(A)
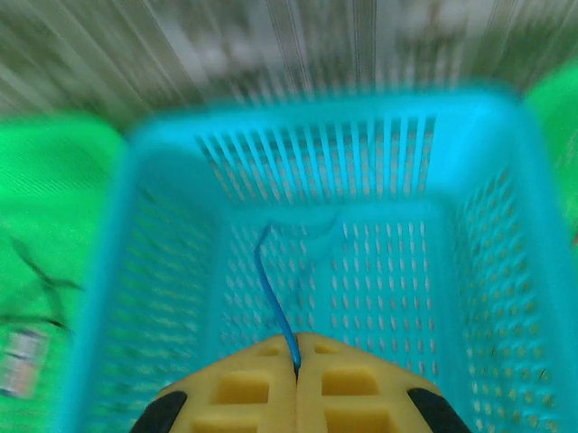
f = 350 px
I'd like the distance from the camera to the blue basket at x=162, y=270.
259mm
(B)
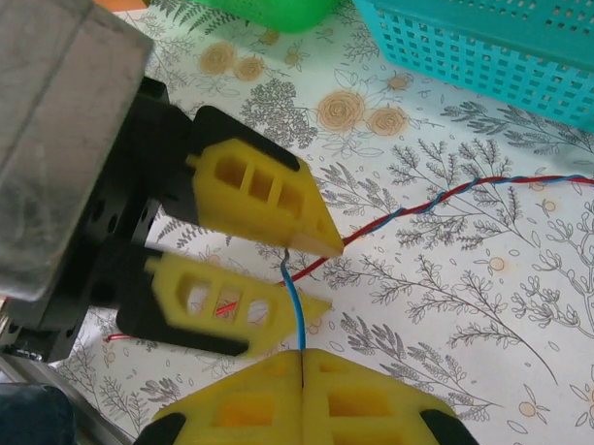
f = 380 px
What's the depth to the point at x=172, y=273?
107mm
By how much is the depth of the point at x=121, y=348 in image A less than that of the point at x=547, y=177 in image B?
43mm
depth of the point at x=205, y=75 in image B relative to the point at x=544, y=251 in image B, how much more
127mm
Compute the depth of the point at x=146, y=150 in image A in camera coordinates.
250mm
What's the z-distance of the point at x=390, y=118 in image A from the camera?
223mm
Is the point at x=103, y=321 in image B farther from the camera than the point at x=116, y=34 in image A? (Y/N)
Y
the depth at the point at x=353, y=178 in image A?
278mm
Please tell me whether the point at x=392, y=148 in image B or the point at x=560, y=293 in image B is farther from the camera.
the point at x=392, y=148 in image B
